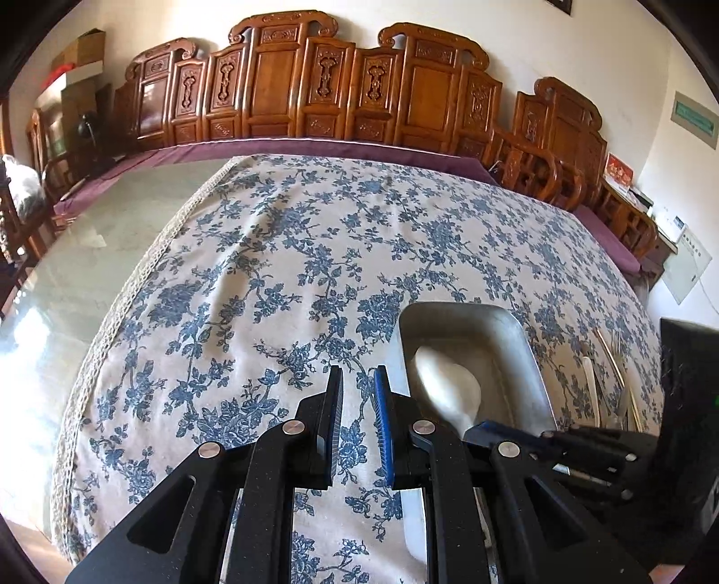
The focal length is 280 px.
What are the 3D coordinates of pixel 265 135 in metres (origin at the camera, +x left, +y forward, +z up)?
(0.435, 1.052, 0.789)

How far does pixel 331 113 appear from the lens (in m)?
1.01

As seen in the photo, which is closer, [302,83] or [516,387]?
[516,387]

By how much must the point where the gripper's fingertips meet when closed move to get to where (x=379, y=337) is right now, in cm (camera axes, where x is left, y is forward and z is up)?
(-2.0, 13.5, 0.4)

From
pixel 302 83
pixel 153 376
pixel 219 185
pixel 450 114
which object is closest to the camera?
pixel 153 376

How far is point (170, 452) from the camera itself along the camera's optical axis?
162 mm

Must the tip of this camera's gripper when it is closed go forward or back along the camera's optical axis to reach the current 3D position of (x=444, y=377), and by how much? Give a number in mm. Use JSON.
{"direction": "forward", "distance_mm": 82}

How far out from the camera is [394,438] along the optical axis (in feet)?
0.25

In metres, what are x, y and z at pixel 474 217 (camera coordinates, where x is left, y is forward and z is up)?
(-0.216, 0.469, 0.166)

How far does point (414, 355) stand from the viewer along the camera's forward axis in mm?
244

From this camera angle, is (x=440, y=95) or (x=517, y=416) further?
(x=440, y=95)

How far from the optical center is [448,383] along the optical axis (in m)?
0.21

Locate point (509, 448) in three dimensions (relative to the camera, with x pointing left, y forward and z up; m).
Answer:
(-0.043, 0.063, -0.041)

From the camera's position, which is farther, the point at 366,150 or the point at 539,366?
the point at 366,150

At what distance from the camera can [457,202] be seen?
499 millimetres

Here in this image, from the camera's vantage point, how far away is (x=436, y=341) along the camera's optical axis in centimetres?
26.4

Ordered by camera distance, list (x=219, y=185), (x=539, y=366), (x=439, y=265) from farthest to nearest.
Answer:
(x=219, y=185) > (x=439, y=265) > (x=539, y=366)

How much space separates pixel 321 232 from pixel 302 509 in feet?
1.07

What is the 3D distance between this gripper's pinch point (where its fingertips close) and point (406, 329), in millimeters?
121

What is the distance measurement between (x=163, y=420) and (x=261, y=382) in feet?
0.32

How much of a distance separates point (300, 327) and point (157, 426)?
16.8 centimetres

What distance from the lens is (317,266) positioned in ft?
1.06

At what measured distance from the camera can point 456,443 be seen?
6.9 cm

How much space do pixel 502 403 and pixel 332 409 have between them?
0.21 metres

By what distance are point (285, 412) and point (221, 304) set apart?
134 millimetres

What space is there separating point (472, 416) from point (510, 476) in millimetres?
159

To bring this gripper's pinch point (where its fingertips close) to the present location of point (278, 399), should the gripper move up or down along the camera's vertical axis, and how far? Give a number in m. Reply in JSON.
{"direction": "down", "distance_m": 0.042}
